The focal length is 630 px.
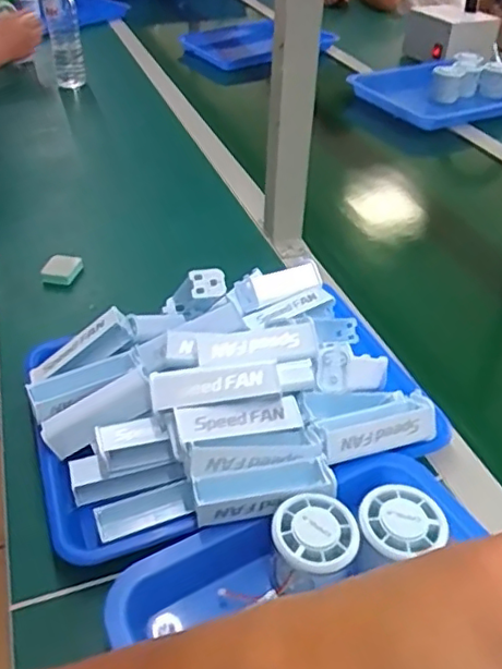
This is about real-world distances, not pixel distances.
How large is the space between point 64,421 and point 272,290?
238 millimetres

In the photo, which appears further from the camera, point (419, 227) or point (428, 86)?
point (419, 227)

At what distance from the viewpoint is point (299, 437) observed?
0.50 m

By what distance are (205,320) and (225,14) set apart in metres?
1.97

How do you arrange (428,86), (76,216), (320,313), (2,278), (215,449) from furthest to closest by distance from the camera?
(428,86) > (76,216) > (2,278) > (320,313) > (215,449)

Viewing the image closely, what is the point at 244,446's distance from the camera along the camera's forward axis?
47.9 centimetres

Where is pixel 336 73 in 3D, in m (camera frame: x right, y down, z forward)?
(0.216, -0.656, 1.558)

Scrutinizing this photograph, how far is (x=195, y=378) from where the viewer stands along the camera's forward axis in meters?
0.50

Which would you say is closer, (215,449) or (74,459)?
(215,449)

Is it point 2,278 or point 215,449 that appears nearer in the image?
point 215,449

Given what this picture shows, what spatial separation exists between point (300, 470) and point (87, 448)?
0.587ft

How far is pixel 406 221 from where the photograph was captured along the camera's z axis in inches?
107.41

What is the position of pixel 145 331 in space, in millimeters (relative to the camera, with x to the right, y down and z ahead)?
(-99, -2, 590)

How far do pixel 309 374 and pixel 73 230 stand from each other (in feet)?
1.50

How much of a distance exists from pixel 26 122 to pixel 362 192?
1.80 metres

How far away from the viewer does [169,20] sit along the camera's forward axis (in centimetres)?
214.4

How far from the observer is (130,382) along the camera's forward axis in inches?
20.67

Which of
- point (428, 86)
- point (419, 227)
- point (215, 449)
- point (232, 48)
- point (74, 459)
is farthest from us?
point (419, 227)

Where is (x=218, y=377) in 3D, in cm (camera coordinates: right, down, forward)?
(-2.5, 3.3, 49.7)

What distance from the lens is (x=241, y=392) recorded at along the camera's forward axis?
49.1 cm

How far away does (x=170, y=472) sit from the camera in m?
0.53

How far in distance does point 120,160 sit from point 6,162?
0.20 meters

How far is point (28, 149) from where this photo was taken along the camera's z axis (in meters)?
1.02
